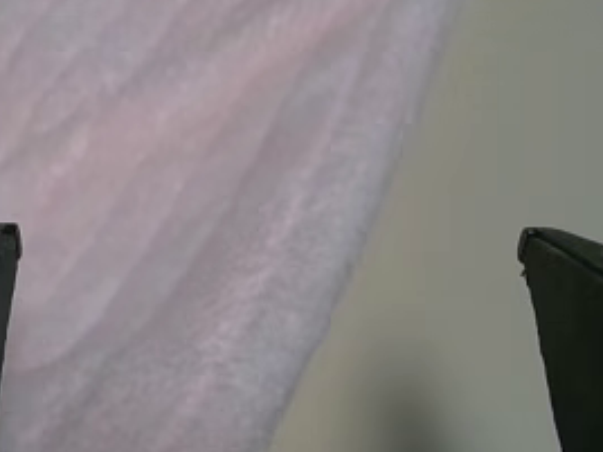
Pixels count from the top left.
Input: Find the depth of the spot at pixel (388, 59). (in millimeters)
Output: 223
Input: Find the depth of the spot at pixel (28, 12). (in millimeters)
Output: 216
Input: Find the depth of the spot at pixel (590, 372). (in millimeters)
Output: 109
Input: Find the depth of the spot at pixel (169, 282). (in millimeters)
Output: 174
